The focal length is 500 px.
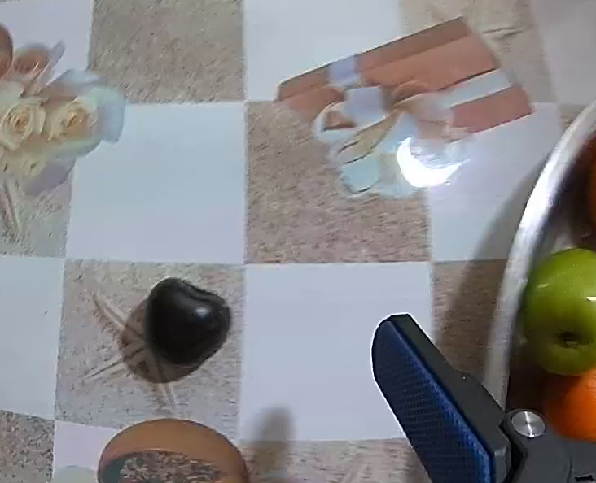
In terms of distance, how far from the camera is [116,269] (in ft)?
0.554

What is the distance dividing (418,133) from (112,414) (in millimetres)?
150

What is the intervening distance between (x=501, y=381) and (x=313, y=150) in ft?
0.337

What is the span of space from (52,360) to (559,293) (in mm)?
167

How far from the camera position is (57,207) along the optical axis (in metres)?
0.171

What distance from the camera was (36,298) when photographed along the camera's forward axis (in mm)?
165

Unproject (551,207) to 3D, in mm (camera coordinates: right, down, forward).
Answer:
(83, -8, 147)

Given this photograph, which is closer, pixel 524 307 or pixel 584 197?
pixel 524 307

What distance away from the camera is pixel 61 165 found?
0.174 meters

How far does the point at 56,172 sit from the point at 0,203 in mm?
27

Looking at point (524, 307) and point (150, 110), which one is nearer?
point (524, 307)

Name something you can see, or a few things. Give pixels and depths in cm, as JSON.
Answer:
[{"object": "dark heart-shaped fruit", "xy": [187, 320], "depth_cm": 14.8}, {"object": "green apple", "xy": [571, 310], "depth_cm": 12.5}]

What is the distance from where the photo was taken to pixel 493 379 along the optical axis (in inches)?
5.37

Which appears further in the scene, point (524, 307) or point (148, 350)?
point (148, 350)

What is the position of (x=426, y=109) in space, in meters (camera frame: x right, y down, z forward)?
(0.051, -0.048, 0.184)

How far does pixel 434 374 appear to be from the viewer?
9.6 cm

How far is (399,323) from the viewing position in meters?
0.113

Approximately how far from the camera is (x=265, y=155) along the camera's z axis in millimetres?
178
